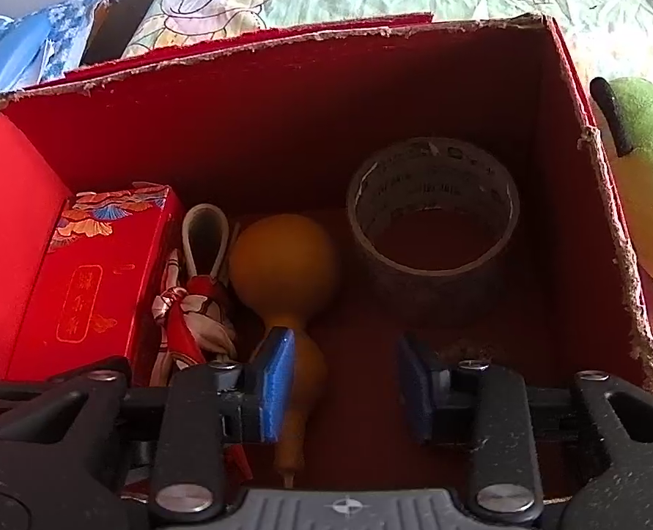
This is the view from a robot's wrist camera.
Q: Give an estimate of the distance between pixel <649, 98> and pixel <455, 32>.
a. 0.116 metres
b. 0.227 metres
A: a.
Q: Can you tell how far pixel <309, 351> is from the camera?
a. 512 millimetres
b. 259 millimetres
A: b.
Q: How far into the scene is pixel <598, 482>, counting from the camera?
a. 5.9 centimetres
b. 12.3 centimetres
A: a.
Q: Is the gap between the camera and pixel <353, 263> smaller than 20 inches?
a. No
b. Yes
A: b.
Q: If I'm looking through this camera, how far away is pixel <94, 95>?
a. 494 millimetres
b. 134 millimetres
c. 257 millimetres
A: c.
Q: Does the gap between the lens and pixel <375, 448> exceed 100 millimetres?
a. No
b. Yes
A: b.
